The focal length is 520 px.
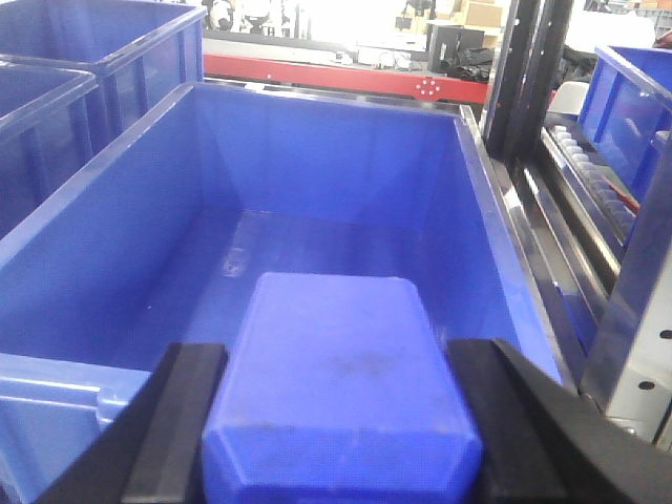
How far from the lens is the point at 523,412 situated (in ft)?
0.279

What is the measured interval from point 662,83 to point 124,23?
1040 mm

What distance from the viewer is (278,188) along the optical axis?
2.317 feet

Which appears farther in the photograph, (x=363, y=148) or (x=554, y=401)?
(x=363, y=148)

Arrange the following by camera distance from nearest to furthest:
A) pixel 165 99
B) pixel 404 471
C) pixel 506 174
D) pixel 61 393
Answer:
pixel 404 471, pixel 61 393, pixel 165 99, pixel 506 174

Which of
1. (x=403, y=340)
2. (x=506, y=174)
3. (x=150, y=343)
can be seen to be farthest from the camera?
(x=506, y=174)

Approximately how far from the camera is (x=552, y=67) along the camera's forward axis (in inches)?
36.68

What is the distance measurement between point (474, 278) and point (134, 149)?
332 millimetres

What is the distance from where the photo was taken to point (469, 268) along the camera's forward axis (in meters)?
0.450

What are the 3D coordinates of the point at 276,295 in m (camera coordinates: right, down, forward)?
(-0.012, 0.012, 0.106)

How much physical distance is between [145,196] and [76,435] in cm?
28.3

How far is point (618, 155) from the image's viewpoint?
36.15 inches

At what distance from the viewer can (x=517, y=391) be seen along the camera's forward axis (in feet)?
0.295

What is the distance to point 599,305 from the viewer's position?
625mm

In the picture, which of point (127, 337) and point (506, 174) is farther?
point (506, 174)

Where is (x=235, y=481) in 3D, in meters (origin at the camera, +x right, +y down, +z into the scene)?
(-0.013, 0.033, 0.070)

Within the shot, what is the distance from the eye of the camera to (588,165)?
3.102 ft

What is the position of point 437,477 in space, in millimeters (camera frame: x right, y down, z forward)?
(14, 34, 73)

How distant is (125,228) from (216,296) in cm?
12.9

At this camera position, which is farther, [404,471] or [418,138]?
[418,138]

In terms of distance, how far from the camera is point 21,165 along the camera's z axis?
0.542 m

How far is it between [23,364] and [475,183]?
0.380 meters

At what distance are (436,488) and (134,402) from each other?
0.050m
